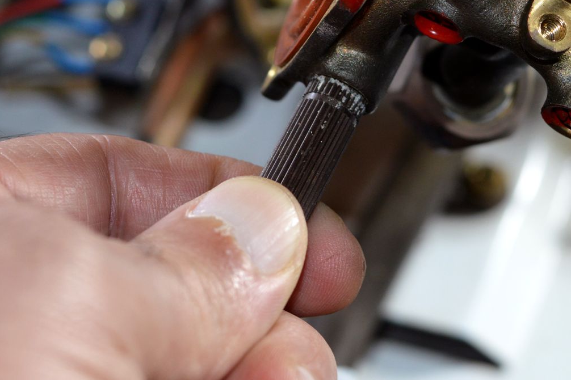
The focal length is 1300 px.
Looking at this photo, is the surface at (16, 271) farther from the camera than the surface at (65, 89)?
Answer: no
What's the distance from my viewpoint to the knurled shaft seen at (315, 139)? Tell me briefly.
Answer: That's 25.0 cm.
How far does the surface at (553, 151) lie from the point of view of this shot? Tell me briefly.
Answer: About 42.3 cm.
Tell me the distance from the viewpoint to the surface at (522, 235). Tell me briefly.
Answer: It's about 39.9 cm away.
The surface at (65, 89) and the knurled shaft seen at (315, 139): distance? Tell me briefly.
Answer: Close to 21.0 cm.
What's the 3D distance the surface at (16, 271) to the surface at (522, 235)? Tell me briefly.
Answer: Close to 20.6 cm.
